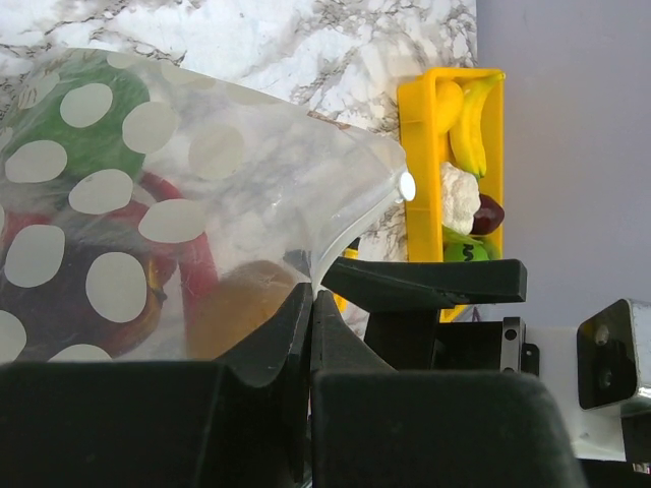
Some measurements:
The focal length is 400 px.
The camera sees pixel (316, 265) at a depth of 6.3 inches.
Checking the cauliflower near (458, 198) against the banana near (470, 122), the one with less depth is the cauliflower.
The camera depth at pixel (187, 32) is 13.0 inches.
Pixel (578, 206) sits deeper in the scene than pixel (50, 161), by 20.9 inches.
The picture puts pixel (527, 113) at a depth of 28.8 inches.
